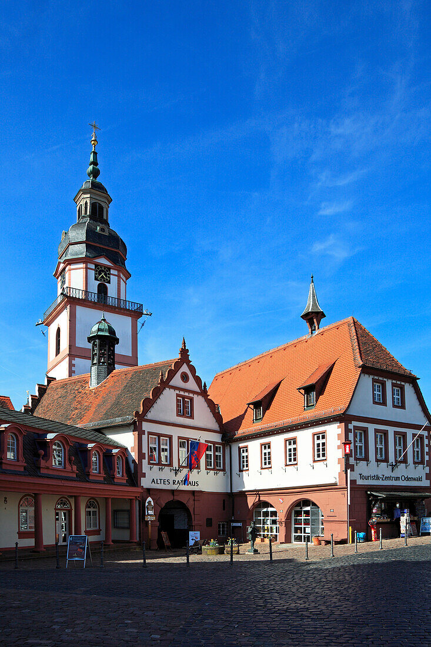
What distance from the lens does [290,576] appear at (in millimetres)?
19328

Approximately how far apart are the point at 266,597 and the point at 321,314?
1234 inches

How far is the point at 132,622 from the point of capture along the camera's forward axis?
12.1 m

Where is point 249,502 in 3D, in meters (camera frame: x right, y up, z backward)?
(2.09, -10.94, -40.84)

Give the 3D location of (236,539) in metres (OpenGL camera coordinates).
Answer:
(1.27, -12.95, -40.03)

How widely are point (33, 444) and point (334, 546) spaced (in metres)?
15.0

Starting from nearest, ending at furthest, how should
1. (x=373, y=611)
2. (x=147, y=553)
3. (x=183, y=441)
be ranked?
(x=373, y=611) → (x=147, y=553) → (x=183, y=441)

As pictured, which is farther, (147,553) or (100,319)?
(100,319)

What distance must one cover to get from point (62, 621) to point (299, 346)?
3282 centimetres

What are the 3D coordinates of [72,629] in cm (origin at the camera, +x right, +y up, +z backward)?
(-247, -525, -1146)

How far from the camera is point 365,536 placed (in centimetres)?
3325

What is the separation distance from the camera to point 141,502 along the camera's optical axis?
35781mm

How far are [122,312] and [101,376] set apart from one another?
14.1 m

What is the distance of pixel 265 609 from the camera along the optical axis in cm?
1354

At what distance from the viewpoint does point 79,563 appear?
25266 millimetres

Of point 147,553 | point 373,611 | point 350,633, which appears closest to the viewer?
point 350,633

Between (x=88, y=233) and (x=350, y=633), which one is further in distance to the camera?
(x=88, y=233)

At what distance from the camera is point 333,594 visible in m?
15.1

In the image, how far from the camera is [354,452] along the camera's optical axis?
113 feet

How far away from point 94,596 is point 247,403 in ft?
96.4

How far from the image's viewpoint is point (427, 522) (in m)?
34.2

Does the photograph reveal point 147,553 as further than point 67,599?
Yes

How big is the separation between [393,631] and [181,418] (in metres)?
29.5
